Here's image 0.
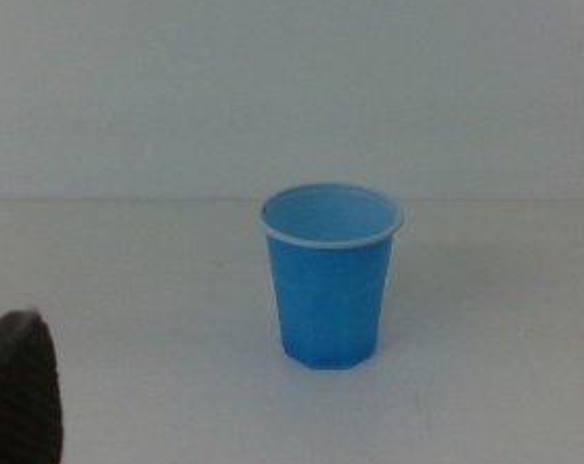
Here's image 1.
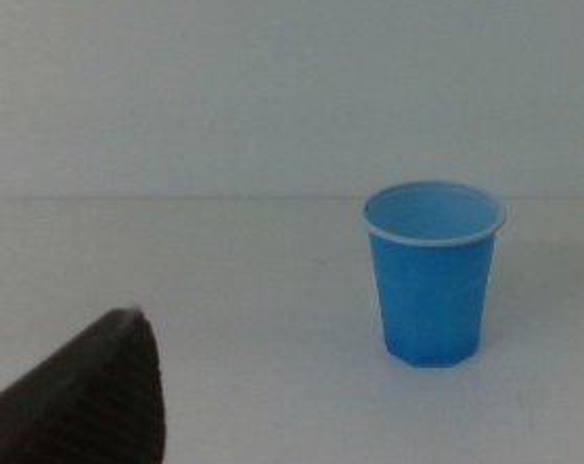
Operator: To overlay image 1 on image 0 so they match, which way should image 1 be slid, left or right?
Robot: left
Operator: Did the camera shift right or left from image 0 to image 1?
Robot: left
